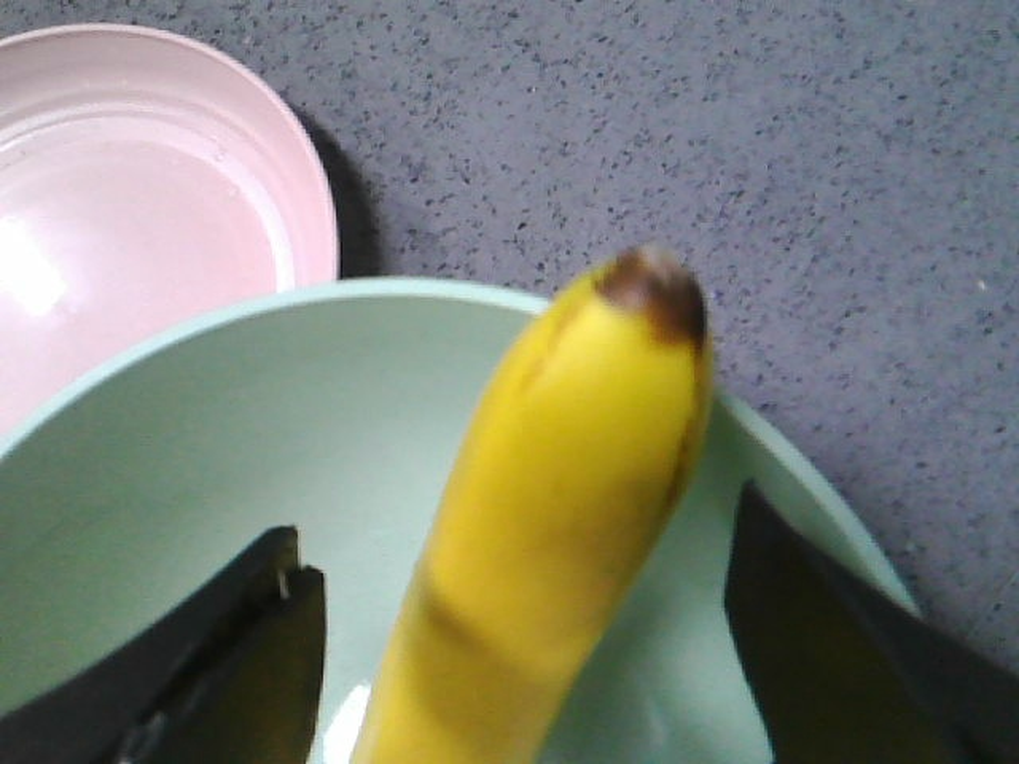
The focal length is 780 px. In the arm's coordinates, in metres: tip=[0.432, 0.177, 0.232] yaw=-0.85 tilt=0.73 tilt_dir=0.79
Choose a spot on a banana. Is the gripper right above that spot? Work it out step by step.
Banana: pixel (585, 433)
Going straight down, the gripper lands at: (524, 578)
Gap right in the picture ≈ 0.010 m
Gap up in the picture ≈ 0.016 m
Picture right, in the arm's axes = (cos(yaw), sin(yaw)) = (cos(-0.85), sin(-0.85)) = (0.660, -0.751)
Picture up, in the arm's axes = (-sin(yaw), cos(yaw)) = (0.751, 0.660)
Move = gap right × picture right + gap up × picture up = 0.010 × (0.660, -0.751) + 0.016 × (0.751, 0.660) = (0.019, 0.003) m
Goal = tip + move = (0.432, 0.177) + (0.019, 0.003) = (0.451, 0.180) m
Distance to move = √(0.019² + 0.003²) = 0.019 m
Lined up (within 0.02 m)? 0.019 < 0.02, so yes
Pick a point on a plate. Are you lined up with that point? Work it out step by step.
Plate: pixel (164, 190)
Going straight down, the gripper lands at: (524, 578)
Gap right in the picture ≈ -0.126 m
Gap up in the picture ≈ 0.143 m
Picture right, in the arm's axes = (cos(yaw), sin(yaw)) = (cos(-0.85), sin(-0.85)) = (0.660, -0.751)
Picture up, in the arm's axes = (-sin(yaw), cos(yaw)) = (0.751, 0.660)
Move = gap right × picture right + gap up × picture up = -0.126 × (0.660, -0.751) + 0.143 × (0.751, 0.660) = (0.024, 0.189) m
Goal = tip + move = (0.432, 0.177) + (0.024, 0.189) = (0.456, 0.366) m
Distance to move = √(0.024² + 0.189²) = 0.191 m
Lined up (within 0.02 m)? 0.191 ≥ 0.02, so no
